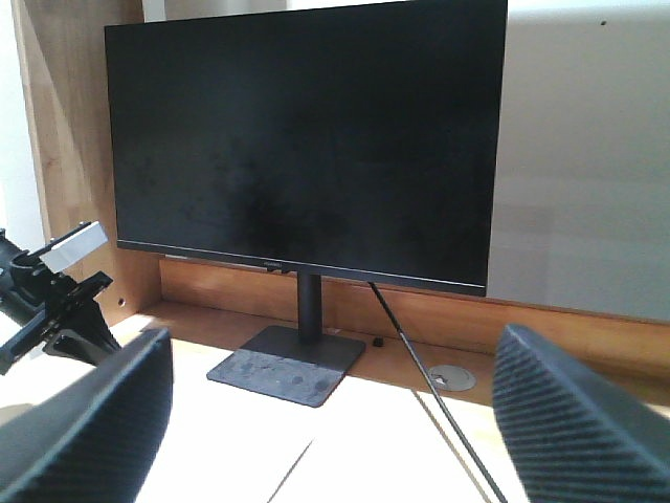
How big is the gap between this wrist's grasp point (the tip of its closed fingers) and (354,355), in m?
0.65

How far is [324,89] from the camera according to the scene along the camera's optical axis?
0.61 metres

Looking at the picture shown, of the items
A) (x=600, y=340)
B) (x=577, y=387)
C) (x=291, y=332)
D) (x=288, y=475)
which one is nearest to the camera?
(x=577, y=387)

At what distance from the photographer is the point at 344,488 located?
0.51 metres

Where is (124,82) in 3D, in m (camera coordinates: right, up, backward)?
(-0.293, 0.212, -0.724)

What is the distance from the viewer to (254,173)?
2.195ft

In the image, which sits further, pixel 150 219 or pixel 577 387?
pixel 150 219

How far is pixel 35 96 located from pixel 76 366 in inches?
15.16

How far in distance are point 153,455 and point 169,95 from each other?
2.177 feet

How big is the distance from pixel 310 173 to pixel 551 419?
557 mm

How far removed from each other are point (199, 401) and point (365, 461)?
9.05 inches

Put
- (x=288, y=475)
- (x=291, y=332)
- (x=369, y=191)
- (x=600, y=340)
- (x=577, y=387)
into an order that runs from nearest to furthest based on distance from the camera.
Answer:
(x=577, y=387)
(x=288, y=475)
(x=369, y=191)
(x=600, y=340)
(x=291, y=332)

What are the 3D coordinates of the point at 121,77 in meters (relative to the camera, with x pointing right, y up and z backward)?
(-0.296, 0.219, -0.723)

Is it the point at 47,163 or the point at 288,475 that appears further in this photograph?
the point at 47,163

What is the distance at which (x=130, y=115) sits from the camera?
28.79 inches

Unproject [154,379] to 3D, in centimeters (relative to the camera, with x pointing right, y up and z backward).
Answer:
(-3.6, -2.9, -10.4)

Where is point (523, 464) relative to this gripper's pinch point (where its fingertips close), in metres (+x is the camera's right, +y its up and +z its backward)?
(0.038, -0.016, 0.016)

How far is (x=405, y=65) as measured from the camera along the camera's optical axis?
567 millimetres

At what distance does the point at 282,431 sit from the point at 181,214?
0.33 meters

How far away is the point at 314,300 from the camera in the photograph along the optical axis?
0.78 meters

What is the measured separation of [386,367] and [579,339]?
268 mm

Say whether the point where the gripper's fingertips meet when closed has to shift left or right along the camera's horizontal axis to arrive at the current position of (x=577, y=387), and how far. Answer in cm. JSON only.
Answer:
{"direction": "right", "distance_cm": 4.2}

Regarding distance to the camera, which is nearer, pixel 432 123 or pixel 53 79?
pixel 432 123

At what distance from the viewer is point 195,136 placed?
696mm

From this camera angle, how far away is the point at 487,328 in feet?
2.50

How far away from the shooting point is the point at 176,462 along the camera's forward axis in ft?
1.77

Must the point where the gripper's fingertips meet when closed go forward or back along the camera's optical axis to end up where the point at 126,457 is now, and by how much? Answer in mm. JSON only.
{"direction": "back", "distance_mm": 27}
